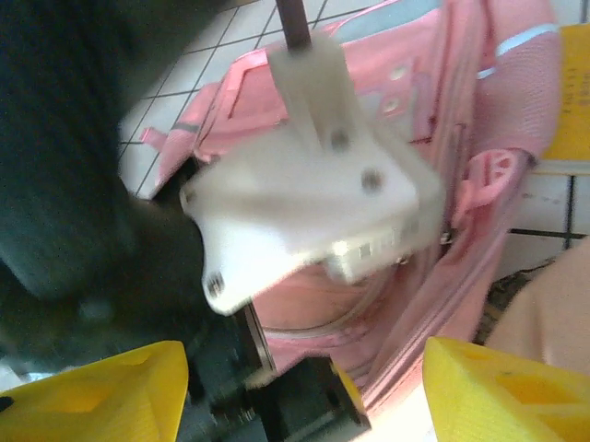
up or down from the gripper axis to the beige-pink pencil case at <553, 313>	down
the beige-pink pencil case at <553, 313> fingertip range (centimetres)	15
